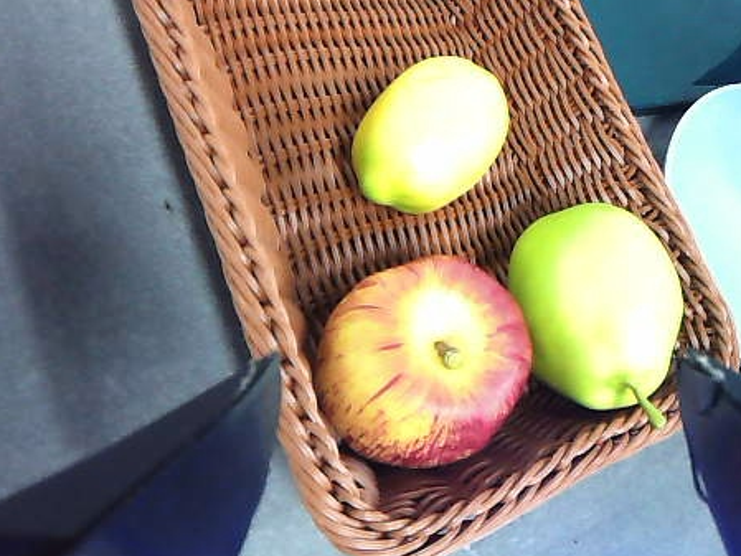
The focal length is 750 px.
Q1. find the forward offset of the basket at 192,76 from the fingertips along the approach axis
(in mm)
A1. The basket at 192,76 is 148 mm ahead.

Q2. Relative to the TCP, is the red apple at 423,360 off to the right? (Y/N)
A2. N.

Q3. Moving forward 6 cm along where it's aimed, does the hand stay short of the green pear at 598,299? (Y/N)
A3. Y.

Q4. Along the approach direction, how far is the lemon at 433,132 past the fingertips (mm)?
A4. Still 177 mm.

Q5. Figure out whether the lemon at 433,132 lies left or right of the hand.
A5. Left!

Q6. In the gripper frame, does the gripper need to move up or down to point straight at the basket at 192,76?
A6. To aim directly at the basket at 192,76, the end effector must shift, in its own frame, up.

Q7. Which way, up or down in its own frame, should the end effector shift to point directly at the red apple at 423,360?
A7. In the tool frame, pointing straight at the red apple at 423,360 requires the gripper to move down.

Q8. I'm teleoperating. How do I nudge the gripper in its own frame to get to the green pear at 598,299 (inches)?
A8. The gripper should go 1.7 in right, 2.0 in down and 5.4 in forward.

